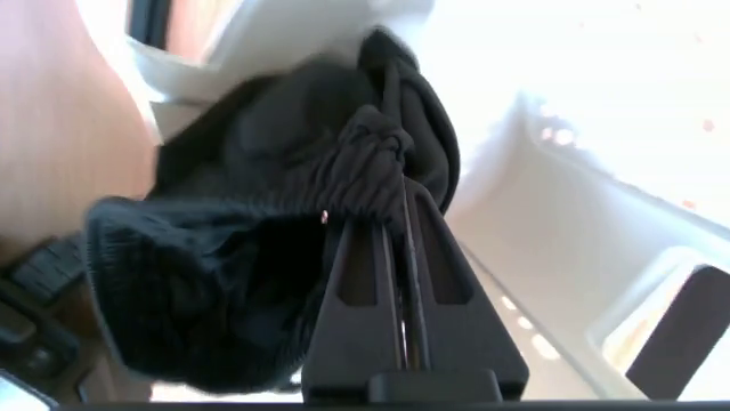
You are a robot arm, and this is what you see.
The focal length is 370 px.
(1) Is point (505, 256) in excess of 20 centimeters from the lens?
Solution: yes
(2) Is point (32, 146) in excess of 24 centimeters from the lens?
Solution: yes
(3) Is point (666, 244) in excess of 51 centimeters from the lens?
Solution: no
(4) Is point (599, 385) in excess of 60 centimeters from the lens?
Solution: no
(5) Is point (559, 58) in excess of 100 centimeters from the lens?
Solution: no
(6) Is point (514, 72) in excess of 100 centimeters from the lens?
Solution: no
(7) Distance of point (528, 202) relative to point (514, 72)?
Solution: The distance is about 17.5 centimeters.
